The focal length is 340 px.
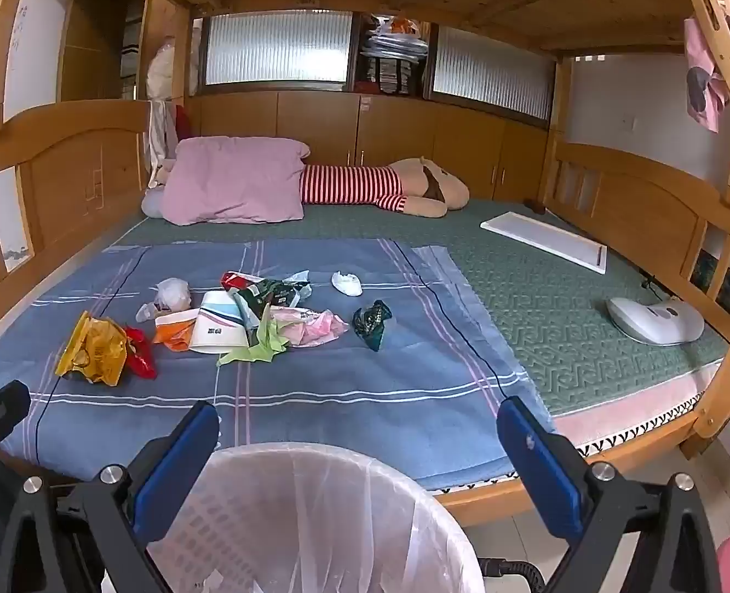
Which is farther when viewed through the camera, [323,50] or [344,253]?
[323,50]

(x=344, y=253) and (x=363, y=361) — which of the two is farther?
(x=344, y=253)

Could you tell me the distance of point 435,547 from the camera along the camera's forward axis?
7.96 inches

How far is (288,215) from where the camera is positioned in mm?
1046

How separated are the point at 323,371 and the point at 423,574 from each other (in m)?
0.305

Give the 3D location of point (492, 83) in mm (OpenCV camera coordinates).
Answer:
(675, -1129, 1431)

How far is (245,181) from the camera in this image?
41.00 inches

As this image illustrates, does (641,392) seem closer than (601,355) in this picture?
Yes

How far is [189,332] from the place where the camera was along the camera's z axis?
1.510ft

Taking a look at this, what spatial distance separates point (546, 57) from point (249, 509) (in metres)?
2.134

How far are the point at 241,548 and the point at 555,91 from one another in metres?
2.182

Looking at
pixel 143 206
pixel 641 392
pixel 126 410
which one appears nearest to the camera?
pixel 126 410

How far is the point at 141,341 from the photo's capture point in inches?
15.87

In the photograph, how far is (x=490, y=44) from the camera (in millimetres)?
1314

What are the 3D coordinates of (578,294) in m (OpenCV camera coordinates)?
(0.568, -0.008, 0.769)

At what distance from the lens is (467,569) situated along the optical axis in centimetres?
16.8

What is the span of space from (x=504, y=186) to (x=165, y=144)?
1682 mm

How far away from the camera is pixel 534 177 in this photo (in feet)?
5.437

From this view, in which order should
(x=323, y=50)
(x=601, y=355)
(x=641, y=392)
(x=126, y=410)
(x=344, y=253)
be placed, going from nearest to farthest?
(x=126, y=410), (x=641, y=392), (x=601, y=355), (x=344, y=253), (x=323, y=50)

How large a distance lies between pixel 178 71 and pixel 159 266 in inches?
45.26

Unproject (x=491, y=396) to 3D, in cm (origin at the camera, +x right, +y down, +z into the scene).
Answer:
(17.9, 14.0, 43.7)

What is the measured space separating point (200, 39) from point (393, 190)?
1.264 m

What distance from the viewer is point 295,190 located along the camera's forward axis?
1128 mm
